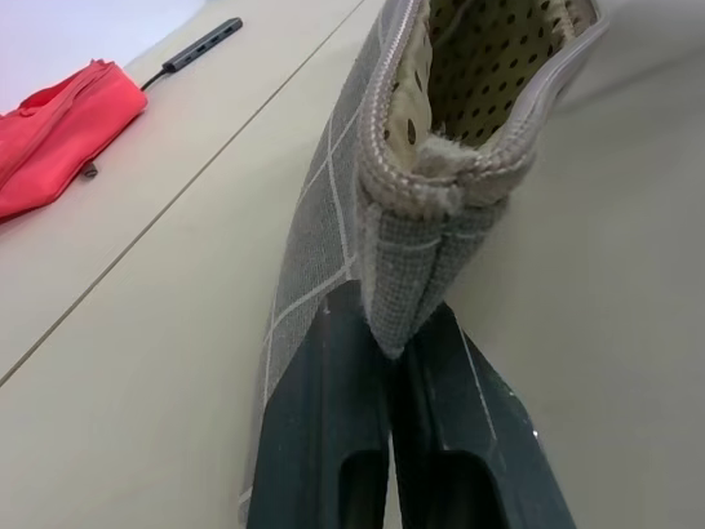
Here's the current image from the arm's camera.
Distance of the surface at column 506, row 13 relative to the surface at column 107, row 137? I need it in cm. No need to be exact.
About 39 cm.
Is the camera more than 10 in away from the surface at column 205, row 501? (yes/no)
No
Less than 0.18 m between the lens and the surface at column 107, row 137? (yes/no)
No
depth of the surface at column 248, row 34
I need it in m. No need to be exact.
Approximately 0.55 m.
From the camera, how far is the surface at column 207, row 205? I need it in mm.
283 mm from the camera.
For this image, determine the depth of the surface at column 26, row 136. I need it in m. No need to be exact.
The depth is 0.38 m.
